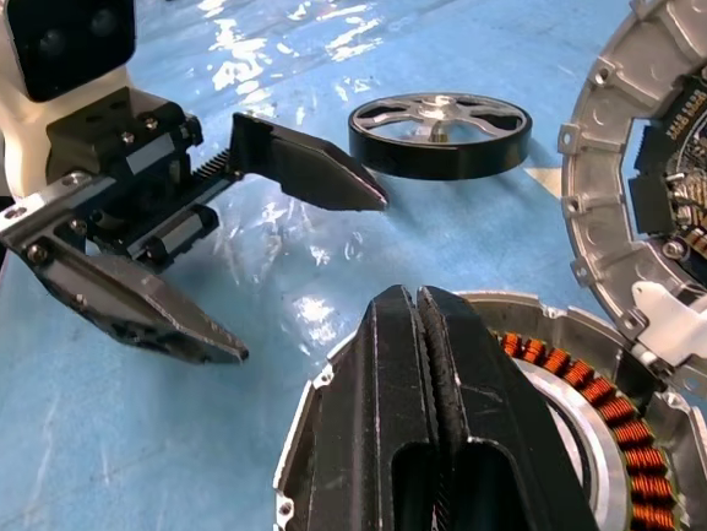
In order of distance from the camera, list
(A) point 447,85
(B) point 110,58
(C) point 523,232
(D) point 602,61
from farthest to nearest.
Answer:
1. (A) point 447,85
2. (C) point 523,232
3. (B) point 110,58
4. (D) point 602,61

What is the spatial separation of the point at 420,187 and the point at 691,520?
0.557 feet

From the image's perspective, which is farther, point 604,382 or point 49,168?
point 49,168

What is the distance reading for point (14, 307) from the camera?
246 mm

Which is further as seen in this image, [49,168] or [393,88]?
[393,88]

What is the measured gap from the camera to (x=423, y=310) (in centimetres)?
8.8

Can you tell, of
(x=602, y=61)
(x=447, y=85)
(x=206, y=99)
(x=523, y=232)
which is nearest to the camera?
(x=602, y=61)

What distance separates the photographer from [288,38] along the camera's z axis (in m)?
0.411

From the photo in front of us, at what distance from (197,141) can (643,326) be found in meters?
0.158

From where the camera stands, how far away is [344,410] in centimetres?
6.7

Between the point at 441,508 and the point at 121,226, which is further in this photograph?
the point at 121,226

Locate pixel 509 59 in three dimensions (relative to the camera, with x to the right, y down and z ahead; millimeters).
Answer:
(100, -133, 307)

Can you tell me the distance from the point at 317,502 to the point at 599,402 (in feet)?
0.300

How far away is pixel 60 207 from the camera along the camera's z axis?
14.7 cm

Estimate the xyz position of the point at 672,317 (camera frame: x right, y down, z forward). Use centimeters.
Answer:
(7.3, 1.2, 10.9)

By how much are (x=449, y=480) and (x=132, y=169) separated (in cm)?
14.8

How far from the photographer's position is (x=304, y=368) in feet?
0.595

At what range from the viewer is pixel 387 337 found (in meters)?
0.076

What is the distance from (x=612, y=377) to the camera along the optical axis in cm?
12.6

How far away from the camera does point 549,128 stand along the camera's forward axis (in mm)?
249

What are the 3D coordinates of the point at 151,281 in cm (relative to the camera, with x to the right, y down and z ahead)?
(-5.2, 0.4, 12.5)

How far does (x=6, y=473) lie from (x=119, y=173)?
0.121 metres

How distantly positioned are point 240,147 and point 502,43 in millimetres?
220
